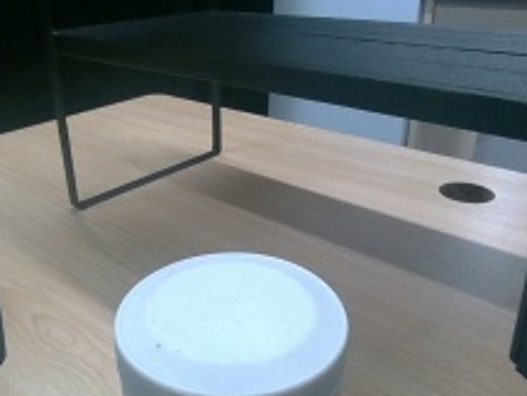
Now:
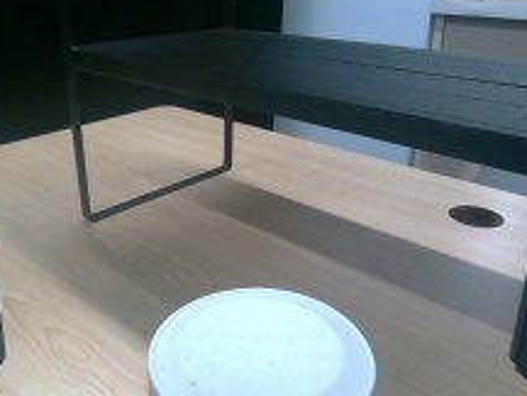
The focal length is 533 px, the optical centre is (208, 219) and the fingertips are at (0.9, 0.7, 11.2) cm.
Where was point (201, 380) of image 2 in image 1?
[166, 341]
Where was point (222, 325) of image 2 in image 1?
[191, 288]
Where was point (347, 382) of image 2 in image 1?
[318, 339]
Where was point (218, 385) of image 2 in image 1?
[184, 345]
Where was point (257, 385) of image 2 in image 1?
[224, 344]
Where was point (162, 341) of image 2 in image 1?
[130, 305]
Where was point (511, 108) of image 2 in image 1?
[492, 73]
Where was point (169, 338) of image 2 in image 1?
[137, 302]
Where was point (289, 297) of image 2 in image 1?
[261, 260]
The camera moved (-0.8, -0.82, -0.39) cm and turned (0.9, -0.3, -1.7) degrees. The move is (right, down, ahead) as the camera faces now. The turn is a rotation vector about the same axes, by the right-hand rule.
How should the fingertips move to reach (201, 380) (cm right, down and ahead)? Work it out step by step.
In image 1: (166, 341)
Lens distortion: small
Without the rotation = (166, 341) rotated by (-0.9, 0.3, 1.7) degrees = (165, 349)
Disparity in x = 165 - 201 = -36 px
Pixels from centre = 165 - 208 = -43 px
Depth = (focal length · move right - pixels from centre · move ahead) / disparity = (533 · (-0.8) - (-43) · (-0.39)) / (-36) = (-426.4 - 16.77) / (-36) = -443.17 / (-36) = 12.3 cm
Right of the camera = (x - centre x) · depth / focal length = (201 - 208) · 12.3 / 533 = -0.2 cm
Down from the camera = (y - centre y) · depth / focal length = (380 - 219) · 12.3 / 533 = 3.7 cm
From the fingertips = (right, down, depth) - fingertips = (-0.2, 3.7, 12.3) - (0.9, 0.7, 11.2) = (-1.1, 3.0, 1.1) cm
Between the fingers? no
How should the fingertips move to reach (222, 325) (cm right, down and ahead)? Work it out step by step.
In image 1: (191, 288)
Lens distortion: small
Without the rotation = (191, 288) rotated by (-0.9, 0.3, 1.7) degrees = (192, 296)
Disparity in x = 192 - 222 = -30 px
Pixels from centre = 192 - 208 = -16 px
Depth = (focal length · move right - pixels from centre · move ahead) / disparity = (533 · (-0.8) - (-16) · (-0.39)) / (-30) = (-426.4 - 6.24) / (-30) = -432.64 / (-30) = 14.4 cm
Right of the camera = (x - centre x) · depth / focal length = (222 - 208) · 14.4 / 533 = 0.4 cm
Down from the camera = (y - centre y) · depth / focal length = (325 - 219) · 14.4 / 533 = 2.9 cm
From the fingertips = (right, down, depth) - fingertips = (0.4, 2.9, 14.4) - (0.9, 0.7, 11.2) = (-0.5, 2.2, 3.2) cm
Between the fingers? no
